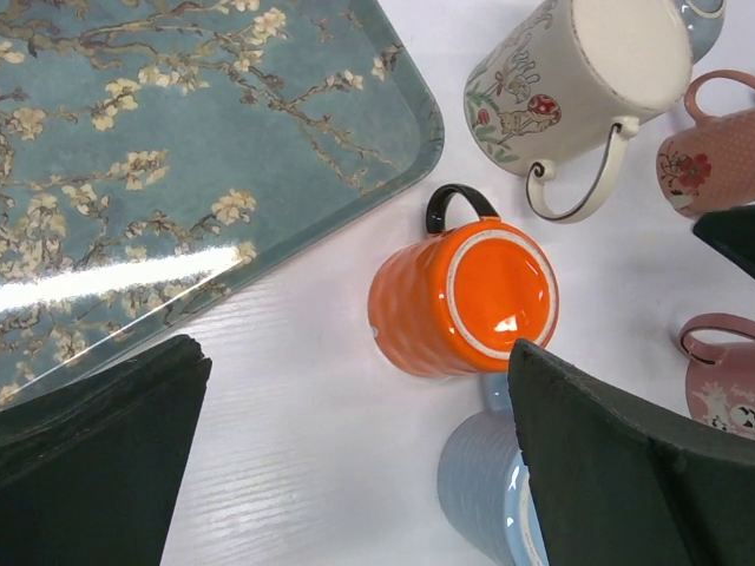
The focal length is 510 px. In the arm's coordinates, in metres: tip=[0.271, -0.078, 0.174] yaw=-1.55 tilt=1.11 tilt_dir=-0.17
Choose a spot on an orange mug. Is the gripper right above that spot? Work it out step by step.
Orange mug: pixel (461, 288)
Spot straight below the gripper: (263, 364)
Offset right in the image ~ 0.087 m
Offset up in the image ~ 0.038 m
Image right, in the arm's axes = (cos(yaw), sin(yaw)) = (cos(-1.55), sin(-1.55)) = (0.021, -1.000)
Image up, in the arm's axes = (-sin(yaw), cos(yaw)) = (1.000, 0.021)
Move = offset right * image right + offset up * image up = 0.087 * (0.021, -1.000) + 0.038 * (1.000, 0.021) = (0.040, -0.086) m
Goal = tip + move = (0.271, -0.078) + (0.040, -0.086) = (0.311, -0.164) m
Length of the move = sqrt(0.040**2 + (-0.086)**2) = 0.095 m
Lined up (within 0.02 m)? 0.095 >= 0.02, so no
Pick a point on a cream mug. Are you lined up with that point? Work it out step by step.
Cream mug: pixel (586, 71)
Spot straight below the gripper: (263, 364)
Offset right in the image ~ 0.157 m
Offset up in the image ~ 0.164 m
Image right, in the arm's axes = (cos(yaw), sin(yaw)) = (cos(-1.55), sin(-1.55)) = (0.021, -1.000)
Image up, in the arm's axes = (-sin(yaw), cos(yaw)) = (1.000, 0.021)
Move = offset right * image right + offset up * image up = 0.157 * (0.021, -1.000) + 0.164 * (1.000, 0.021) = (0.167, -0.154) m
Goal = tip + move = (0.271, -0.078) + (0.167, -0.154) = (0.438, -0.232) m
Length of the move = sqrt(0.167**2 + (-0.154)**2) = 0.227 m
Lined up (within 0.02 m)? 0.227 >= 0.02, so no
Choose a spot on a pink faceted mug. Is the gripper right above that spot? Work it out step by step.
Pink faceted mug: pixel (747, 152)
Spot straight below the gripper: (263, 364)
Offset right in the image ~ 0.352 m
Offset up in the image ~ 0.167 m
Image right, in the arm's axes = (cos(yaw), sin(yaw)) = (cos(-1.55), sin(-1.55)) = (0.021, -1.000)
Image up, in the arm's axes = (-sin(yaw), cos(yaw)) = (1.000, 0.021)
Move = offset right * image right + offset up * image up = 0.352 * (0.021, -1.000) + 0.167 * (1.000, 0.021) = (0.174, -0.348) m
Goal = tip + move = (0.271, -0.078) + (0.174, -0.348) = (0.445, -0.426) m
Length of the move = sqrt(0.174**2 + (-0.348)**2) = 0.389 m
Lined up (within 0.02 m)? 0.389 >= 0.02, so no
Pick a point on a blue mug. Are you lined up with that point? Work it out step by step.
Blue mug: pixel (483, 478)
Spot straight below the gripper: (263, 364)
Offset right in the image ~ 0.115 m
Offset up in the image ~ -0.061 m
Image right, in the arm's axes = (cos(yaw), sin(yaw)) = (cos(-1.55), sin(-1.55)) = (0.021, -1.000)
Image up, in the arm's axes = (-sin(yaw), cos(yaw)) = (1.000, 0.021)
Move = offset right * image right + offset up * image up = 0.115 * (0.021, -1.000) + (-0.061) * (1.000, 0.021) = (-0.059, -0.116) m
Goal = tip + move = (0.271, -0.078) + (-0.059, -0.116) = (0.212, -0.194) m
Length of the move = sqrt((-0.059)**2 + (-0.116)**2) = 0.130 m
Lined up (within 0.02 m)? 0.130 >= 0.02, so no
